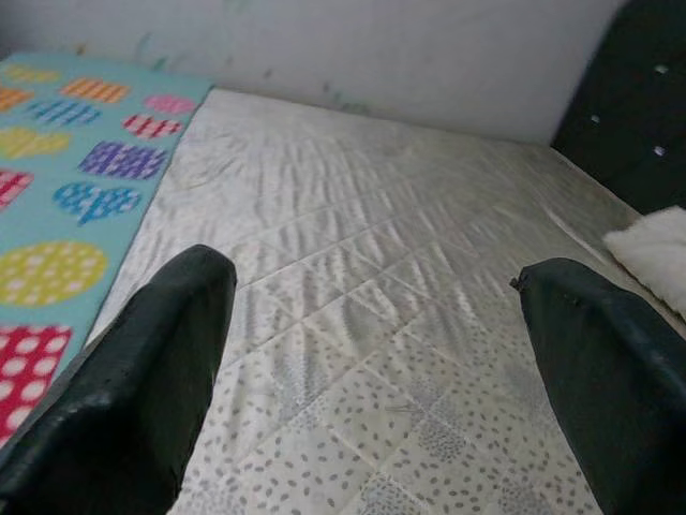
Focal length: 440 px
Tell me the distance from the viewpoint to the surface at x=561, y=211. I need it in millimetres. 1133 mm
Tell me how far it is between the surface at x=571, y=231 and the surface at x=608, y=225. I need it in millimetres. 164 mm
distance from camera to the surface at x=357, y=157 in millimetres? 1119 mm
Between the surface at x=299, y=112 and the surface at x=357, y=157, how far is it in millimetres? 324 mm
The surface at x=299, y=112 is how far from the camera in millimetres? 1325 mm
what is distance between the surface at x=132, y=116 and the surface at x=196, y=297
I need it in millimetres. 1101 mm
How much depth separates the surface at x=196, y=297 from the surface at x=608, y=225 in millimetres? 1056 mm
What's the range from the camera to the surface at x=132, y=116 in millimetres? 1015 mm
